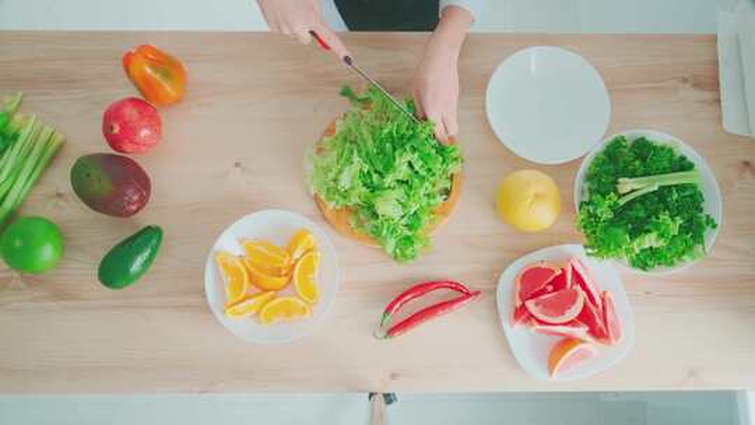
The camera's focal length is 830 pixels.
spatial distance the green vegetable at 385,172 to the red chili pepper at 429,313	0.22 meters
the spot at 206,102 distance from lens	1.34 meters
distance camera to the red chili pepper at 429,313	1.23 meters
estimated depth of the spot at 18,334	1.24 meters
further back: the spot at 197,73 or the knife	the spot at 197,73
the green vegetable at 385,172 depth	1.19 meters
